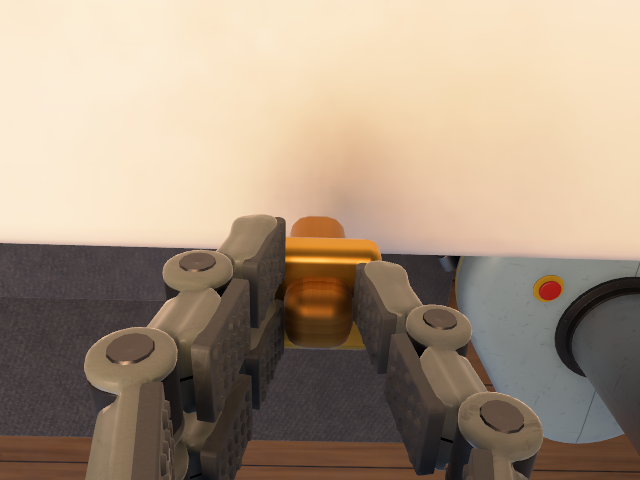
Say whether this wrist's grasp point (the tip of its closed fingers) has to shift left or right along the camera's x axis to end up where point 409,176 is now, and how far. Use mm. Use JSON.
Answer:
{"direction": "right", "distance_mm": 39}

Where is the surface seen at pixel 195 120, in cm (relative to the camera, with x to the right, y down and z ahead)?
(-5.1, -4.9, 22.0)

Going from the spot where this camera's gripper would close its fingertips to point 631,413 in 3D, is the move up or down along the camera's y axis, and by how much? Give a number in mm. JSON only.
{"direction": "down", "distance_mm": 206}

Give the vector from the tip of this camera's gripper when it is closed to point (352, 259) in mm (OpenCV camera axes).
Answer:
(9, -12, 7)

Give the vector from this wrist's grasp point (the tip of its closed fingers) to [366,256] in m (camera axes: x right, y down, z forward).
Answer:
(0.013, -0.013, 0.007)

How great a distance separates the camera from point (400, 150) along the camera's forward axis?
0.744 feet

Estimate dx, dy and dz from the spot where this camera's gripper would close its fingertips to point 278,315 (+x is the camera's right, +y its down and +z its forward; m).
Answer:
(-0.011, 0.004, 0.003)

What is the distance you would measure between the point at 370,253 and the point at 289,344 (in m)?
0.039

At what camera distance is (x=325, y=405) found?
1.245m

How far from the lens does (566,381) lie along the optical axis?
0.909 meters

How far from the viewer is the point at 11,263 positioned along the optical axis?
1.064 m

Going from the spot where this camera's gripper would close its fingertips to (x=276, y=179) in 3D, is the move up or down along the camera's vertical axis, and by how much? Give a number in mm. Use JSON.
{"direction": "up", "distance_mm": 43}

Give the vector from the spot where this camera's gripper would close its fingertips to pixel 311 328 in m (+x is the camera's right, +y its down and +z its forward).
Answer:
(-0.002, 0.007, 0.002)

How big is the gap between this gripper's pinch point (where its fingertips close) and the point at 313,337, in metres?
0.010

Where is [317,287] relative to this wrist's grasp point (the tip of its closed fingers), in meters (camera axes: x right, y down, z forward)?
(-0.001, -0.004, 0.003)

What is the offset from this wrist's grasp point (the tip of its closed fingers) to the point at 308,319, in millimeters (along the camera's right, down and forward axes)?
(-3, 4, 1)

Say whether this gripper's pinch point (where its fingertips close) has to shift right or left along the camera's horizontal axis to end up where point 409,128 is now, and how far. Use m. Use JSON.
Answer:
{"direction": "right", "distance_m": 0.037}

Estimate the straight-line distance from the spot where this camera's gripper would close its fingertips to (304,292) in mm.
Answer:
5

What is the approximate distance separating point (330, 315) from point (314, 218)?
5.2cm

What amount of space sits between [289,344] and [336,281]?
0.090 feet
